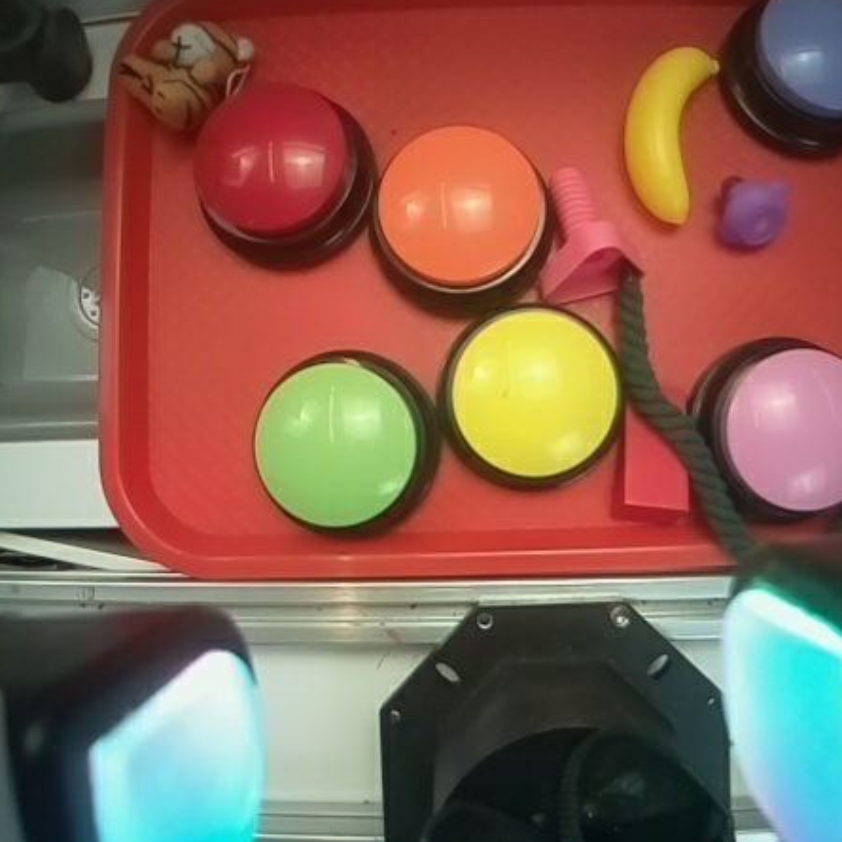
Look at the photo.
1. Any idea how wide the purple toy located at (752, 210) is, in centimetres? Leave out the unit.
3.2
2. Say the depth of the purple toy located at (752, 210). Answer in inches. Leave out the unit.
11.0
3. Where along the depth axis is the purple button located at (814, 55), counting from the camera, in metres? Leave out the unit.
0.274
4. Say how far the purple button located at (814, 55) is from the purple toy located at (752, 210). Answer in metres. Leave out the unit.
0.079
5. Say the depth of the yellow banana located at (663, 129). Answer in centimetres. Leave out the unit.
28.5
